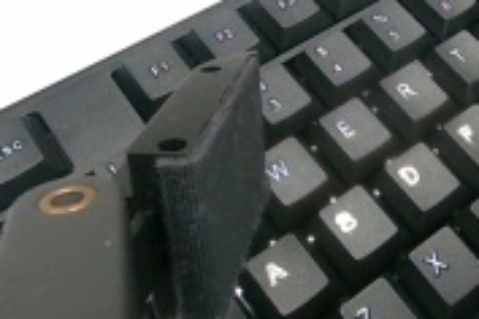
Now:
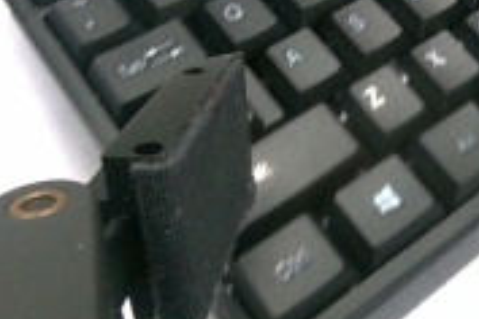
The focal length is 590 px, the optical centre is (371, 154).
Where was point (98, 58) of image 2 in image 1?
hidden
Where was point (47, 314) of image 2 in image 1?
on the gripper
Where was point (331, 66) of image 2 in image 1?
[318, 281]
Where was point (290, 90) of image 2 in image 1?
[272, 314]
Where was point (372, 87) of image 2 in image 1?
[364, 306]
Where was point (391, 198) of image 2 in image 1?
out of view
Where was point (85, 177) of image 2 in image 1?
out of view
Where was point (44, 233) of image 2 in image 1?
on the gripper
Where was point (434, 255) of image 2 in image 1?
out of view
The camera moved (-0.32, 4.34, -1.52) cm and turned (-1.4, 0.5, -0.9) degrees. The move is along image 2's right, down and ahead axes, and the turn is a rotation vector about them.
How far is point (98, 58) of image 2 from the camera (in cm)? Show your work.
In image 1: hidden, so can't triangulate
Estimated depth ≈ 13.0 cm
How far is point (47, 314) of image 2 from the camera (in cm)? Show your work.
In image 1: it moves with the camera, so can't triangulate
Estimated depth ≈ 5.7 cm
